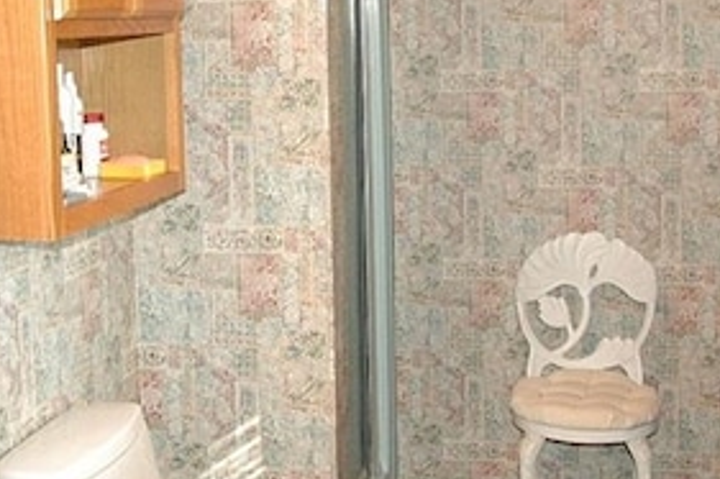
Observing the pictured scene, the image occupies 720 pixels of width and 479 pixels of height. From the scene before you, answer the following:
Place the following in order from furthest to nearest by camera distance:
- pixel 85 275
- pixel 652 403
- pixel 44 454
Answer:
pixel 652 403 → pixel 85 275 → pixel 44 454

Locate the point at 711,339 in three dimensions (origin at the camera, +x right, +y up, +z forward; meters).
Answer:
(1.02, -0.29, 4.05)

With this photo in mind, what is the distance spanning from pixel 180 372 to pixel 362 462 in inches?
52.0

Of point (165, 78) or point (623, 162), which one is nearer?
point (165, 78)

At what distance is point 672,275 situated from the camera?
4.04 m

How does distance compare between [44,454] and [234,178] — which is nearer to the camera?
[44,454]

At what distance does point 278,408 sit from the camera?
115 inches

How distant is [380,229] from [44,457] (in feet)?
6.58

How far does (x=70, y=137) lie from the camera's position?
2.38 metres

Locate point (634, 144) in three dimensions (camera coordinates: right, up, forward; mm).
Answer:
(798, 279, 4008)

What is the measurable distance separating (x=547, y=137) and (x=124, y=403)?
1.80 meters

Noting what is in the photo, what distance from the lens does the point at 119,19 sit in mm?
2327

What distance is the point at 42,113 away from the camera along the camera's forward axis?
206cm

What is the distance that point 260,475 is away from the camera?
295 cm

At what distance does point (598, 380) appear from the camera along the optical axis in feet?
12.9

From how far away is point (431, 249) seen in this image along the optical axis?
418cm

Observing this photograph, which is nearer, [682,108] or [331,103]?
[331,103]

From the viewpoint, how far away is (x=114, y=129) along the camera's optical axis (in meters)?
2.71

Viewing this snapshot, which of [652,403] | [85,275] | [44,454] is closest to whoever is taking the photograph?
[44,454]

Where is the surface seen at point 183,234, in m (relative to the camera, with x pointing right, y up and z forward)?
(-0.38, 0.01, 2.90)

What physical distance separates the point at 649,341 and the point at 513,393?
498mm

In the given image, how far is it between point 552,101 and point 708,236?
59 cm

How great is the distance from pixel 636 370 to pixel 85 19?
7.59 ft
